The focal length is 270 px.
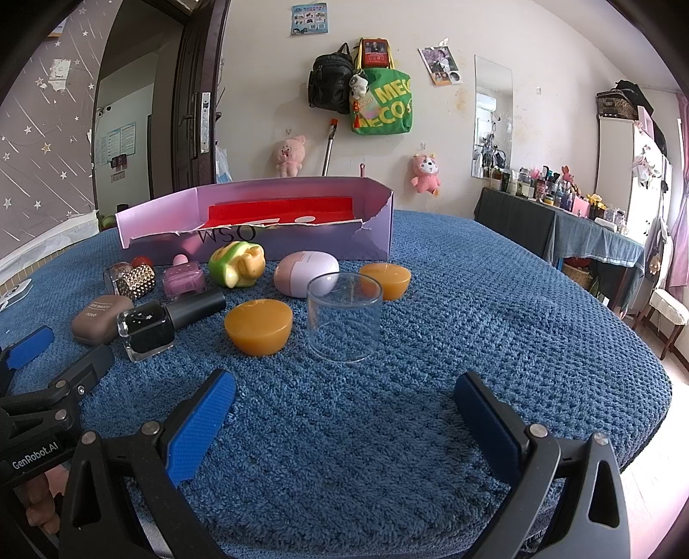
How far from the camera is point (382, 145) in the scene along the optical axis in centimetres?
127.8

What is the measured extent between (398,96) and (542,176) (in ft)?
3.584

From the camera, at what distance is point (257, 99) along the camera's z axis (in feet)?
3.666

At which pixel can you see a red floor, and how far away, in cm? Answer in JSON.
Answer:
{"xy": [287, 210], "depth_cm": 42.1}

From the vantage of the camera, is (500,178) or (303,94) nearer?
(303,94)

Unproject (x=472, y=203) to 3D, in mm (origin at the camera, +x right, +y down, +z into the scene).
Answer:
(796, -596, 1446)

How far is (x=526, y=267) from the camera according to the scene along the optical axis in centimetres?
26.4

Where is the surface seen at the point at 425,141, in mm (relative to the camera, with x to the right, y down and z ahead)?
(457, -899, 1268)

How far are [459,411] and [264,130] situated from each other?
1.576 meters

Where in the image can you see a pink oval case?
(306,280)

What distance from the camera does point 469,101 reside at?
113.2 centimetres

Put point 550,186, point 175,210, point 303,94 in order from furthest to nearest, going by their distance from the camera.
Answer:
1. point 550,186
2. point 303,94
3. point 175,210

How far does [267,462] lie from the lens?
0.079 metres

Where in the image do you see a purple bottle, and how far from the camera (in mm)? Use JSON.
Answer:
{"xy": [184, 280], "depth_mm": 176}

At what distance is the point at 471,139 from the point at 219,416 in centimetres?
174.8

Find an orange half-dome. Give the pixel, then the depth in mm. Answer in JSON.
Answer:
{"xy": [259, 327], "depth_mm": 128}

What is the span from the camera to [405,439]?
0.089 m

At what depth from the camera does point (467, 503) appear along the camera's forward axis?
0.062m

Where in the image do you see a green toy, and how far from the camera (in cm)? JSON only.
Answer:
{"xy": [237, 269], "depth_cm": 18.4}

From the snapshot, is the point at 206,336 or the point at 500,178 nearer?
the point at 206,336

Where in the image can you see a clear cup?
[345,323]

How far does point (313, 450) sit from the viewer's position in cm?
8.5

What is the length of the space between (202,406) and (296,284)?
0.361ft
